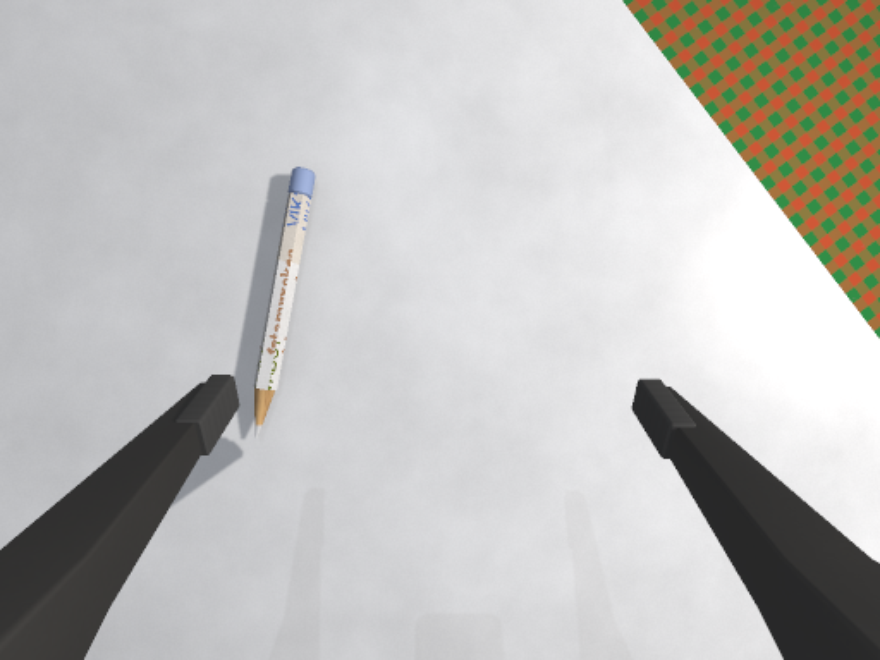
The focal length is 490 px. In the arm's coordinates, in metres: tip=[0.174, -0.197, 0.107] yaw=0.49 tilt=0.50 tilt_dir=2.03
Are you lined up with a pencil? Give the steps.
Pencil: pixel (282, 291)
Where the gripper would land: (431, 373)
Error right in the image: about -0.064 m
Error up in the image: about 0.034 m
Image right, in the arm's axes = (cos(yaw), sin(yaw)) = (cos(0.49), sin(0.49)) = (0.882, 0.471)
Image up, in the arm's axes = (-sin(yaw), cos(yaw)) = (-0.471, 0.882)
Move = error right * image right + error up * image up = -0.064 * (0.882, 0.471) + 0.034 * (-0.471, 0.882) = (-0.072, 0.000) m
New position = tip + move = (0.174, -0.197) + (-0.072, 0.000) = (0.102, -0.197) m
Length of the move = sqrt((-0.072)^2 + 0.000^2) = 0.072 m
Lined up (within 0.02 m)? 0.072 >= 0.02, so no
